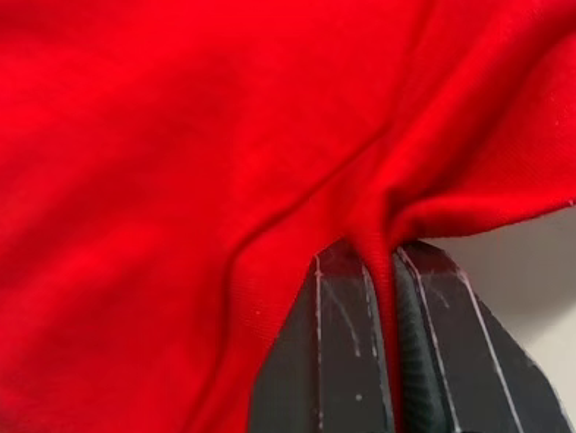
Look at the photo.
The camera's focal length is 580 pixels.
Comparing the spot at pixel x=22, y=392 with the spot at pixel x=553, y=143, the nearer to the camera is the spot at pixel x=553, y=143.
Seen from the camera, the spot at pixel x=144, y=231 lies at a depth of 4.7 inches.
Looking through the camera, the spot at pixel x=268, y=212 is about 4.3 inches away.
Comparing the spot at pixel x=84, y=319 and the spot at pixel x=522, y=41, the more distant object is the spot at pixel x=84, y=319.
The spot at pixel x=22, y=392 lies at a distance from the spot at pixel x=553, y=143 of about 4.2 inches.
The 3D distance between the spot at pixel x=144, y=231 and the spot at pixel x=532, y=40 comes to 3.2 inches.
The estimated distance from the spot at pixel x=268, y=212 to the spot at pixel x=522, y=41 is 2.1 inches.
